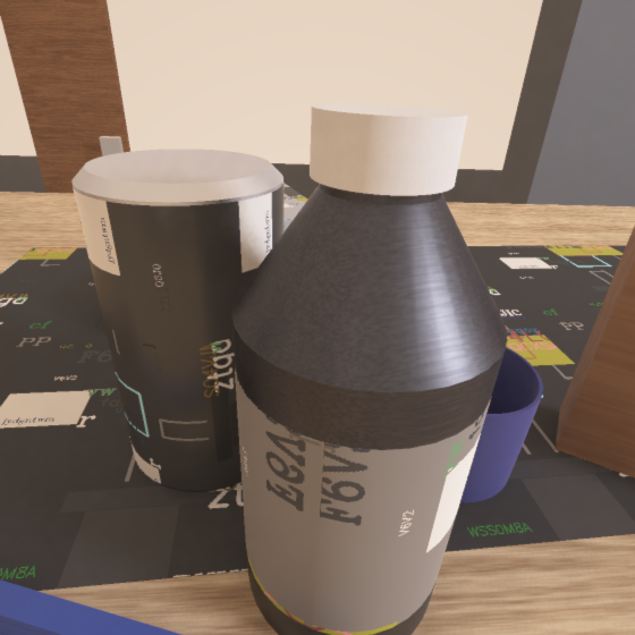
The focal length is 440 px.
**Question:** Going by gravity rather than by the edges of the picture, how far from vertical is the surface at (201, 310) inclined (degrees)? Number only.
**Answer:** 0

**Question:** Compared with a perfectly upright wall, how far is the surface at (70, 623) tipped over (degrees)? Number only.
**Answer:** 90

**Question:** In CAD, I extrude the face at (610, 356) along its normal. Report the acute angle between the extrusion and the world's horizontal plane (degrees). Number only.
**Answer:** 0

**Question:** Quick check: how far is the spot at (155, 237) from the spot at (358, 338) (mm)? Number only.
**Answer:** 71

